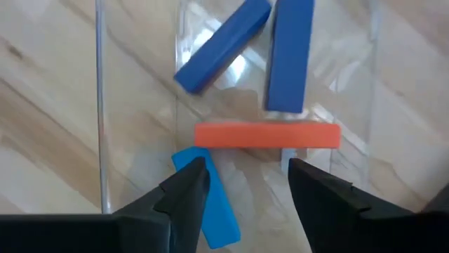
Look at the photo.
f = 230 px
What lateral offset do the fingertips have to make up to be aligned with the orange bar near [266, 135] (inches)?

0.5 in right

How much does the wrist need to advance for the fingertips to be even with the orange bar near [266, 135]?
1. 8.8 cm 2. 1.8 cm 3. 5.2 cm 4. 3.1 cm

4.

